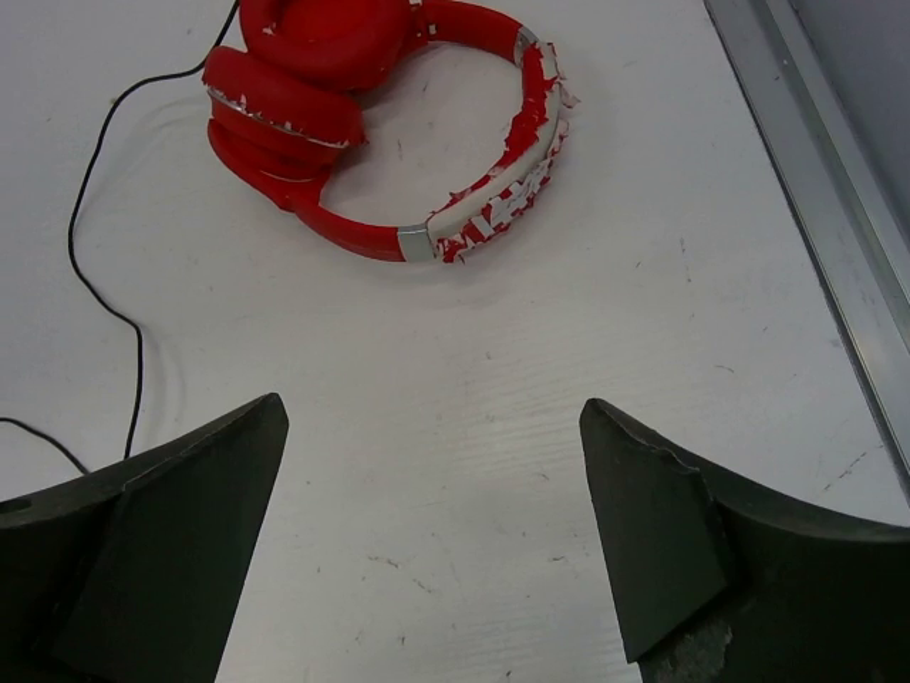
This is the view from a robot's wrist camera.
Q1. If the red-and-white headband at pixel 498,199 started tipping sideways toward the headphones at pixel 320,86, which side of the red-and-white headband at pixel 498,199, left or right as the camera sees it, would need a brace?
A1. Left.

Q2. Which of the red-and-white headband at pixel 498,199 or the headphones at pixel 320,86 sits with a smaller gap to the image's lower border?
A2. The red-and-white headband.

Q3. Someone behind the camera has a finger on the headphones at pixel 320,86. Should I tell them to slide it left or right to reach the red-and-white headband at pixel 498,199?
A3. Right.

